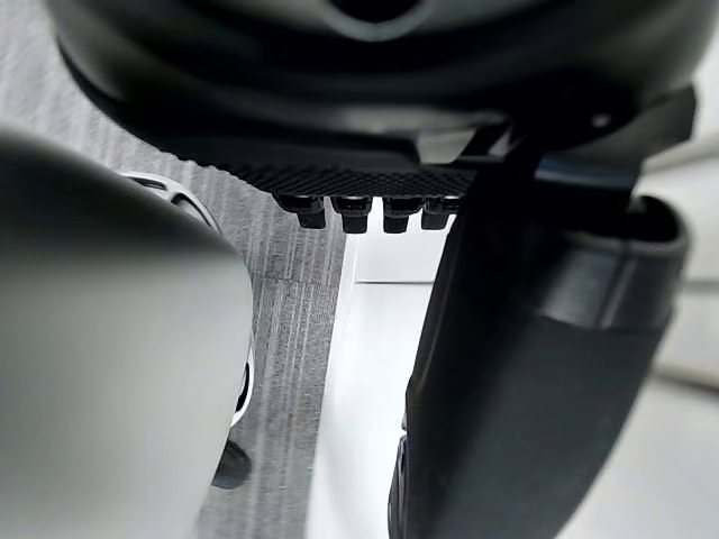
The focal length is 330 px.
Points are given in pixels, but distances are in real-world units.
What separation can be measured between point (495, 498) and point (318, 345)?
57.6 cm

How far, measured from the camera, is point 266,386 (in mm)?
595

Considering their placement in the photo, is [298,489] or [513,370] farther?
[298,489]

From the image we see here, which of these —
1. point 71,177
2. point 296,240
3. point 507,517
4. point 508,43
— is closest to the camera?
point 508,43

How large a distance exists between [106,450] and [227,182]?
52.9cm

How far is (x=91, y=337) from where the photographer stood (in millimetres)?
91

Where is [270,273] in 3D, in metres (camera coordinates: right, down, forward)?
(-0.181, -0.022, 0.581)

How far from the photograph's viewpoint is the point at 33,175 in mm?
82

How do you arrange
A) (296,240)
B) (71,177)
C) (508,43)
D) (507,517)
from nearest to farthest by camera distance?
(508,43)
(507,517)
(71,177)
(296,240)

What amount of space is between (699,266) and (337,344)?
507 mm

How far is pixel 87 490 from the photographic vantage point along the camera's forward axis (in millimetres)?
91

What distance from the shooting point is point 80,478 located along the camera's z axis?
89mm

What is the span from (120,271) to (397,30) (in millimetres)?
100

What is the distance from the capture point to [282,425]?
608 millimetres

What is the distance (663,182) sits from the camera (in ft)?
0.45

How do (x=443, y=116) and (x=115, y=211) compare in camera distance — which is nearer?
(x=443, y=116)

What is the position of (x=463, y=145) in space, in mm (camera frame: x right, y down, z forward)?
(13, -21, 51)

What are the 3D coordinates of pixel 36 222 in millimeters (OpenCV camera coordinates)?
(-81, -15, 79)

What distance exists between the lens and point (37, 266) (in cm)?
7.9

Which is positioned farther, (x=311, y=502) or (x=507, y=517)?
(x=311, y=502)

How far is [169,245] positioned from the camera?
116 millimetres

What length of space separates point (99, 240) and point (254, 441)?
596 millimetres
